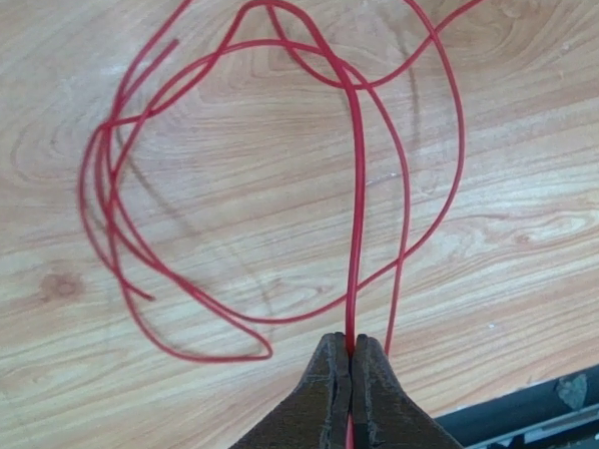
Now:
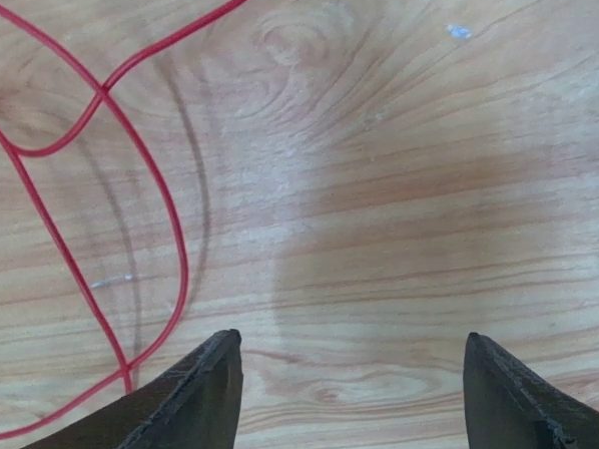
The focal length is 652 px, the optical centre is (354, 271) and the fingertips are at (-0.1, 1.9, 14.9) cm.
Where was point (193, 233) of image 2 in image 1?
[444, 137]
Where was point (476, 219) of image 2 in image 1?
out of view
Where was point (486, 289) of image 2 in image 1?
out of view
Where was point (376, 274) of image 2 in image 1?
[560, 151]
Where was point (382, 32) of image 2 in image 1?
out of view
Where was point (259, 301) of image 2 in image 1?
[484, 179]
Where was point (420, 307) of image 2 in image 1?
[586, 169]
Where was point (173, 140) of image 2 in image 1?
[433, 73]
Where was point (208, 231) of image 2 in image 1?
[454, 134]
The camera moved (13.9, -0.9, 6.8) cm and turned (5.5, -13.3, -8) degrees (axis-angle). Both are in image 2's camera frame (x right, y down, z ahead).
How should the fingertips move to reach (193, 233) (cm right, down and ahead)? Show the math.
Same point in image 1: (444, 137)
Lens distortion: small
Without the rotation = (444, 137) rotated by (-5.5, 13.3, 8) degrees = (618, 220)
Parallax in x = 618 - 193 = 425 px
Pixels from centre = 618 - 354 = 264 px
Depth = (focal length * move right - pixels from centre * move ahead) / parallax = (652 * 13.9 - 264 * 6.8) / 425 = (9062.8 - 1795.2) / 425 = 7267.6 / 425 = 17.1 cm
Right of the camera = (x - centre x) * depth / focal length = (193 - 354) * 17.1 / 652 = -4.2 cm
Down from the camera = (y - centre y) * depth / focal length = (233 - 271) * 17.1 / 652 = -1.0 cm
Offset = (right, down, depth) - fingertips = (-4.2, -1.0, 17.1) - (-0.1, 1.9, 14.9) = (-4.1, -2.9, 2.2) cm
Between the fingers? no
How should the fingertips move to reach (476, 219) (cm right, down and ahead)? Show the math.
Same point in image 1: out of view, so can't triangulate
Depth by eye ~ 16.2 cm
Right of the camera = (x - centre x) * depth / focal length = (476 - 354) * 16.2 / 652 = 3.0 cm
Down from the camera = (y - centre y) * depth / focal length = (219 - 271) * 16.2 / 652 = -1.3 cm
Offset = (right, down, depth) - fingertips = (3.0, -1.3, 16.2) - (-0.1, 1.9, 14.9) = (3.1, -3.2, 1.3) cm
Between the fingers? no
